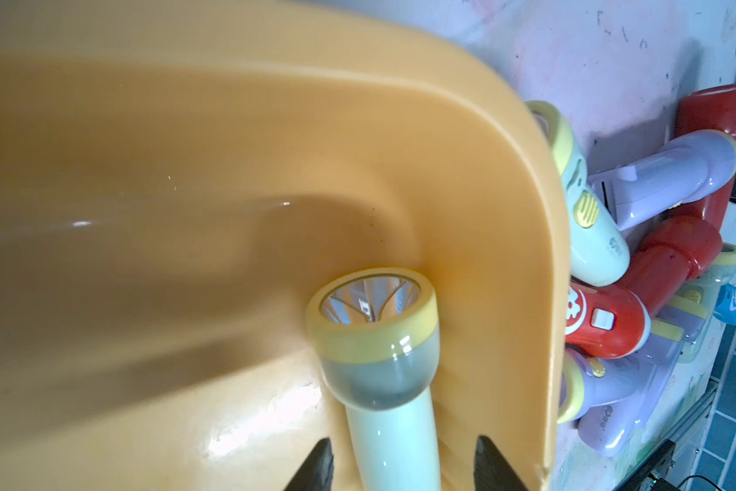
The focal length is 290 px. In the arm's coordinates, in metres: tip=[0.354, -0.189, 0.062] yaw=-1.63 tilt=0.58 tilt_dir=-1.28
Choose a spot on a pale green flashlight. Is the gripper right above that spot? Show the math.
Pale green flashlight: at (394, 429)
Where the gripper would land: (348, 366)
Offset right in the image ≈ 0.003 m
Offset up in the image ≈ -0.006 m
Image right, in the arm's axes = (cos(yaw), sin(yaw)) = (cos(-1.63), sin(-1.63)) = (-0.059, -0.998)
Image up, in the arm's axes = (-sin(yaw), cos(yaw)) = (0.998, -0.059)
Move = offset right × image right + offset up × image up = 0.003 × (-0.059, -0.998) + (-0.006) × (0.998, -0.059) = (-0.006, -0.003) m
Target = tip + move = (0.354, -0.189) + (-0.006, -0.003) = (0.348, -0.192) m
Length of the move = √((-0.006)² + (-0.003)²) = 0.007 m
Lined up (within 0.02 m)? 0.007 < 0.02, so yes
